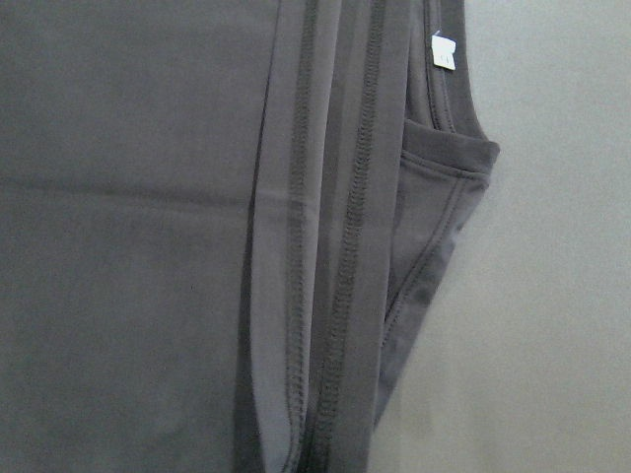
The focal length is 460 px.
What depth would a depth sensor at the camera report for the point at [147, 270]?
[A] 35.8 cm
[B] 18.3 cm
B
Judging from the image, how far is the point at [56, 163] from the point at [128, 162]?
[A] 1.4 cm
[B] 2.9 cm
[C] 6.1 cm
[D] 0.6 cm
B
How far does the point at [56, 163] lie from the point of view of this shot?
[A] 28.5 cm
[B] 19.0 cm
B
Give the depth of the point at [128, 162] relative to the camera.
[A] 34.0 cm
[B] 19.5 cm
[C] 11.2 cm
B
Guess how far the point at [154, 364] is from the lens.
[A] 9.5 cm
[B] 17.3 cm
B
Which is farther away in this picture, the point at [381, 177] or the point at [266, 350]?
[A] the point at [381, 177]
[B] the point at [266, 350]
A
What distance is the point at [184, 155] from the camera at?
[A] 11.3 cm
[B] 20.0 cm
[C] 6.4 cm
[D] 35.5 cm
B
